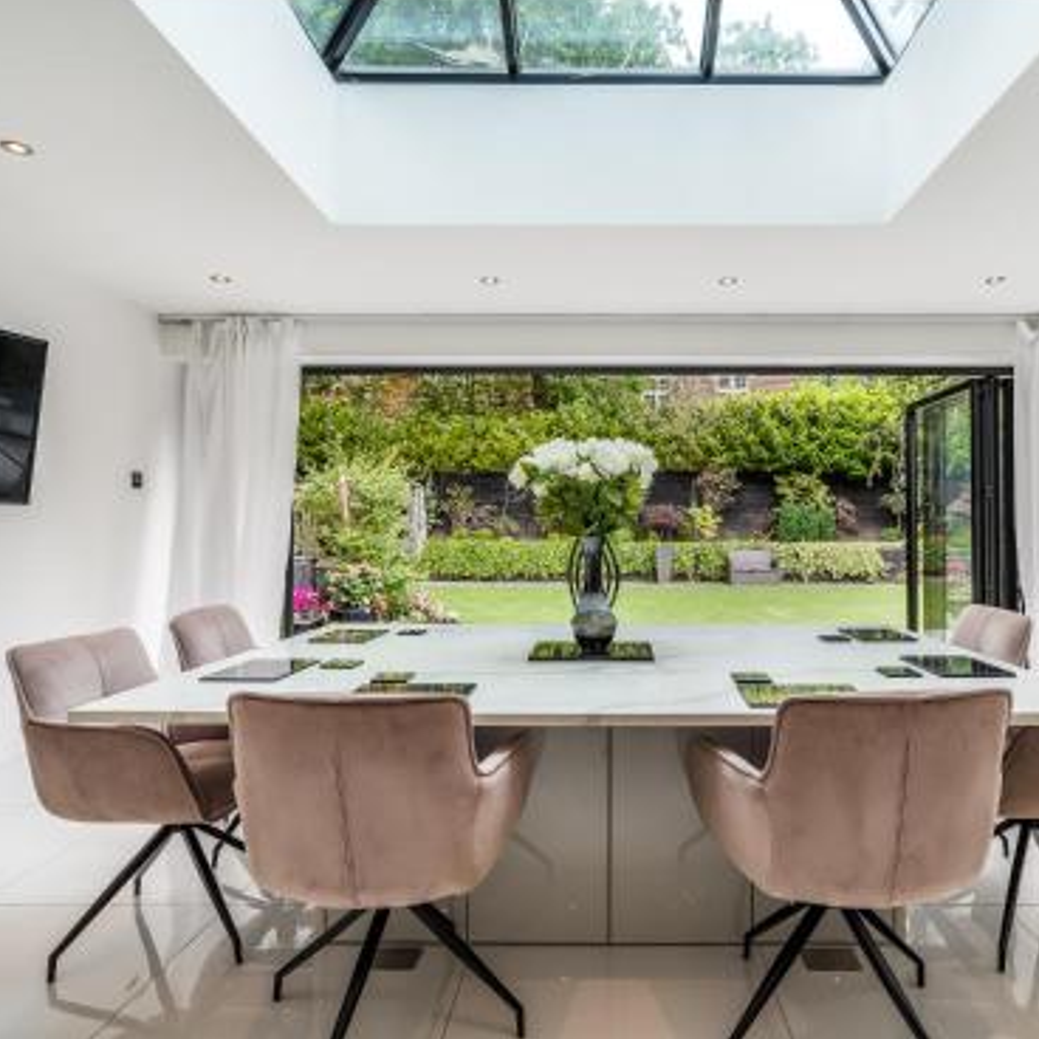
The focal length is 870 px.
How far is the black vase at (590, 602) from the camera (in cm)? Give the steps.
Opposite edges: (593, 534), (593, 655)
Real size ≈ 38.2 cm
Size in the image = 655 - 534 = 121 px
Depth = focal length * real size / size in the image = 870 * 38.2 / 121 = 274.7 cm
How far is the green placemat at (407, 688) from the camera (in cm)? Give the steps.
Opposite edges: (360, 686), (474, 690)
Real size ≈ 27.8 cm
Size in the image = sqrt((474 - 360)^2 + (690 - 686)^2) = 114 px
Depth = focal length * real size / size in the image = 870 * 27.8 / 114 = 212.2 cm
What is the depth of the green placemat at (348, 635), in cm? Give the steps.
Opposite edges: (311, 636), (382, 635)
Real size ≈ 24.8 cm
Size in the image = sqrt((382 - 311)^2 + (636 - 635)^2) = 71 px
Depth = focal length * real size / size in the image = 870 * 24.8 / 71 = 303.9 cm
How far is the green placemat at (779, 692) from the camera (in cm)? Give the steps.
Opposite edges: (735, 686), (854, 691)
Real size ≈ 28.7 cm
Size in the image = sqrt((854 - 735)^2 + (691 - 686)^2) = 119 px
Depth = focal length * real size / size in the image = 870 * 28.7 / 119 = 209.8 cm
